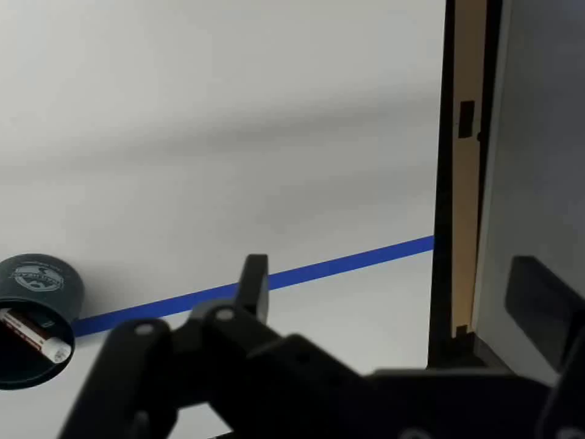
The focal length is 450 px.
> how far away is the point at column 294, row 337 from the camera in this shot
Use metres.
about 0.100 m
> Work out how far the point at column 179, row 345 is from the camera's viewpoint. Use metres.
about 0.112 m
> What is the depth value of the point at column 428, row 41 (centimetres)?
about 49.8 cm
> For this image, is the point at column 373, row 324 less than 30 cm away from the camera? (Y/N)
N
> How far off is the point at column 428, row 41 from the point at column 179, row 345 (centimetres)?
about 48.5 cm
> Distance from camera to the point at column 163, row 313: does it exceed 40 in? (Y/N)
N
